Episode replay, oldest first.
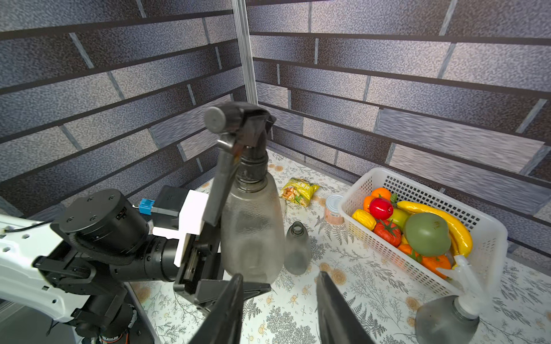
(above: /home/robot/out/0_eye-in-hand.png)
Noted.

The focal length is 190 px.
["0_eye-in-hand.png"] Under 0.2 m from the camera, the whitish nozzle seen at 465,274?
No.
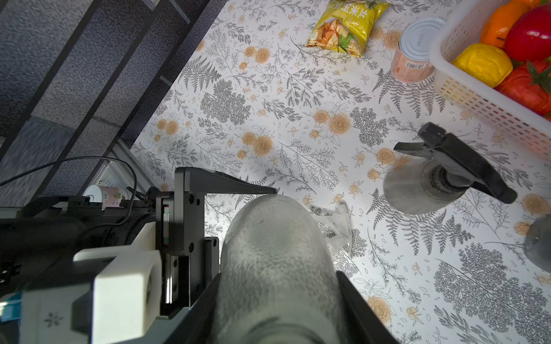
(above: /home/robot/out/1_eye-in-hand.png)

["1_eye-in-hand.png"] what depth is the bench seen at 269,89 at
About 0.464 m.
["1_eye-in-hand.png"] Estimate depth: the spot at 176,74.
About 0.619 m.
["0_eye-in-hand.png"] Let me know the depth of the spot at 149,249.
About 0.234 m.
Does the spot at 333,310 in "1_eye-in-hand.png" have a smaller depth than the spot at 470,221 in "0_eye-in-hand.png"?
Yes.
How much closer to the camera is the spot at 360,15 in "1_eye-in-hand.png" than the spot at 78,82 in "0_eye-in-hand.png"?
0.100 m.
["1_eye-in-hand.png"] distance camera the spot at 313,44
About 0.419 m.
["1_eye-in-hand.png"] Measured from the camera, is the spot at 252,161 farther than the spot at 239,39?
No.
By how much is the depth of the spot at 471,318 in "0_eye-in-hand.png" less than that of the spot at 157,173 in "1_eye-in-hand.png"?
0.204 m.
